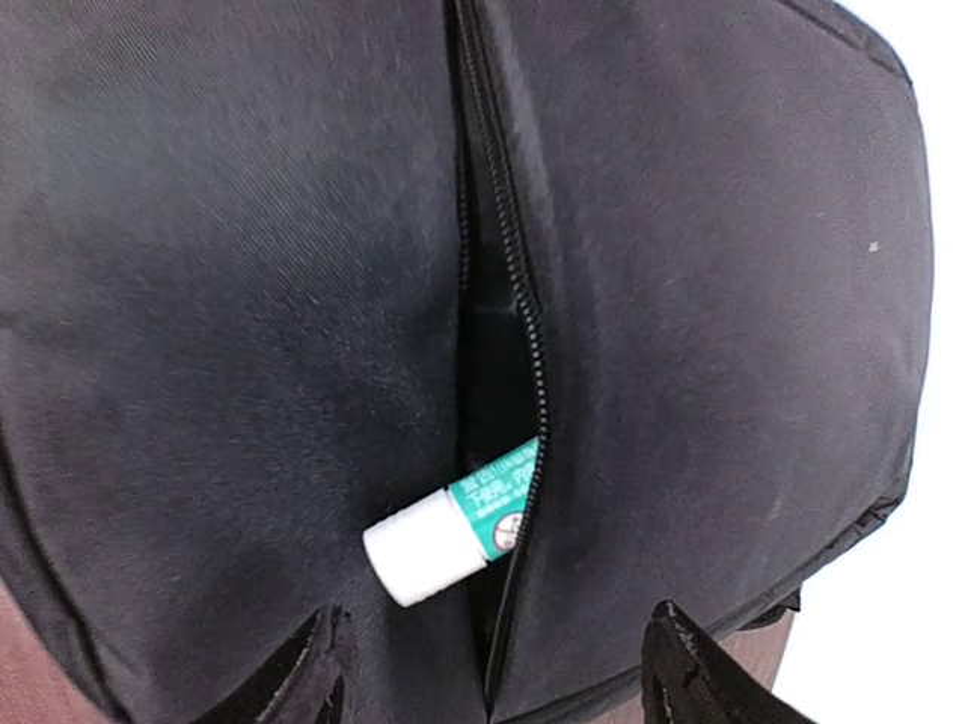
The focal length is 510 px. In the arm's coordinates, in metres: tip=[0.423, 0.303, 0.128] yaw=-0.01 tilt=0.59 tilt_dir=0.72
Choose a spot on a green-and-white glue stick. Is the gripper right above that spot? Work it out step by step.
Green-and-white glue stick: pixel (444, 539)
Going straight down, the gripper lands at: (459, 593)
Gap right in the picture ≈ -0.006 m
Gap up in the picture ≈ 0.018 m
Picture right, in the arm's axes = (cos(yaw), sin(yaw)) = (cos(-0.01), sin(-0.01)) = (1.000, -0.010)
Picture up, in the arm's axes = (-sin(yaw), cos(yaw)) = (0.010, 1.000)
Move = gap right × picture right + gap up × picture up = -0.006 × (1.000, -0.010) + 0.018 × (0.010, 1.000) = (-0.006, 0.018) m
Target = tip + move = (0.423, 0.303) + (-0.006, 0.018) = (0.417, 0.321) m
Length of the move = √((-0.006)² + 0.018²) = 0.019 m
Lined up (within 0.02 m)? 0.019 < 0.02, so yes
